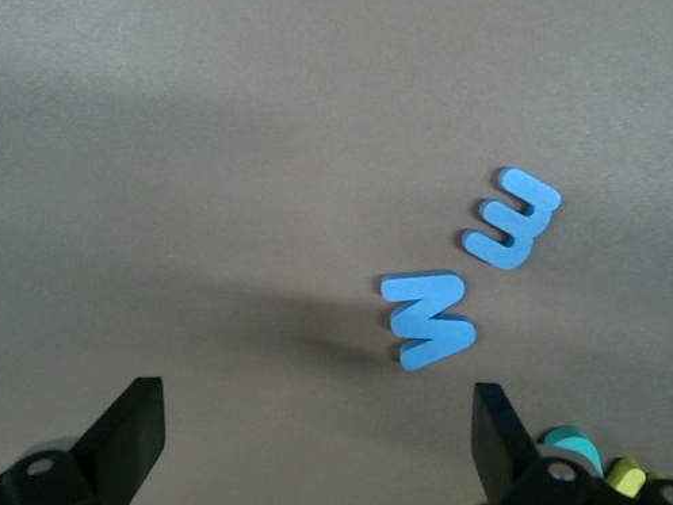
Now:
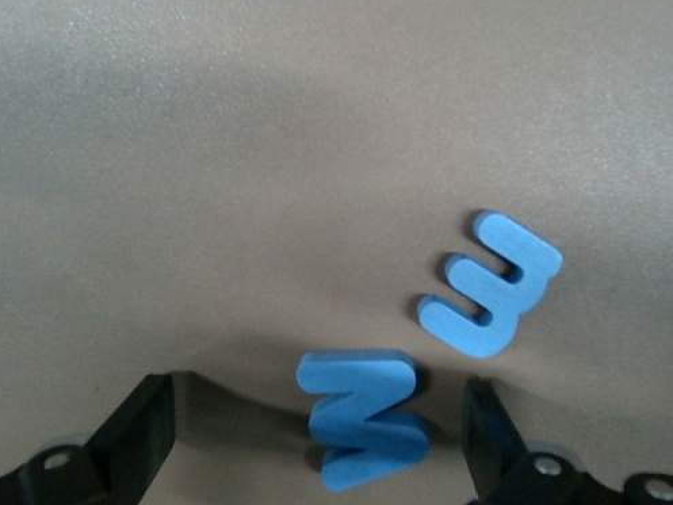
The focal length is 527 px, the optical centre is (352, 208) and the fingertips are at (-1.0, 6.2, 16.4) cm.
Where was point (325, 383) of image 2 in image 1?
[402, 294]
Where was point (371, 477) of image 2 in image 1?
[436, 358]
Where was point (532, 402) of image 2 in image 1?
[546, 300]
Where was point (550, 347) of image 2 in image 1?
[556, 260]
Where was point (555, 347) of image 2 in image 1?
[560, 260]
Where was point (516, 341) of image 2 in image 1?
[532, 256]
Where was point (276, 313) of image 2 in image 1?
[351, 250]
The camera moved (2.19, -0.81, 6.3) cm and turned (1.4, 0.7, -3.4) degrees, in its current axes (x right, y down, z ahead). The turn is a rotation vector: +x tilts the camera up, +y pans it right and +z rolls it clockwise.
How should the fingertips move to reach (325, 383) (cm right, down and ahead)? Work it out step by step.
Same point in image 1: (402, 294)
Lens distortion: small
With the camera's turn undone = (402, 294) rotated by (-1.4, -0.7, 3.4) degrees = (390, 310)
Disparity in y = 310 - 383 = -73 px
Pixels from centre = 310 - 208 = 102 px
Depth = (focal length * move down - pixels from centre * move ahead) / disparity = (527 * (-0.81) - 102 * 6.3) / (-73) = (-426.87 - 642.6) / (-73) = -1069.47 / (-73) = 14.7 cm
Right of the camera = (x - centre x) * depth / focal length = (325 - 352) * 14.7 / 527 = -0.8 cm
Down from the camera = (y - centre y) * depth / focal length = (383 - 208) * 14.7 / 527 = 4.9 cm
Offset = (right, down, depth) - fingertips = (-0.8, 4.9, 14.7) - (-1.0, 6.2, 16.4) = (0.2, -1.3, -1.7) cm
Between the fingers? maybe
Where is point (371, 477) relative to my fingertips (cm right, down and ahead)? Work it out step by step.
Same point in image 1: (436, 358)
Lens distortion: small
With the camera's turn undone = (436, 358) rotated by (-1.4, -0.7, 3.4) degrees = (421, 376)
Disparity in y = 376 - 477 = -101 px
Pixels from centre = 376 - 208 = 168 px
Depth = (focal length * move down - pixels from centre * move ahead) / disparity = (527 * (-0.81) - 168 * 6.3) / (-101) = (-426.87 - 1058.4) / (-101) = -1485.27 / (-101) = 14.7 cm
Right of the camera = (x - centre x) * depth / focal length = (371 - 352) * 14.7 / 527 = 0.5 cm
Down from the camera = (y - centre y) * depth / focal length = (477 - 208) * 14.7 / 527 = 7.5 cm
Offset = (right, down, depth) - fingertips = (0.5, 7.5, 14.7) - (-1.0, 6.2, 16.4) = (1.5, 1.3, -1.7) cm
Between the fingers? maybe
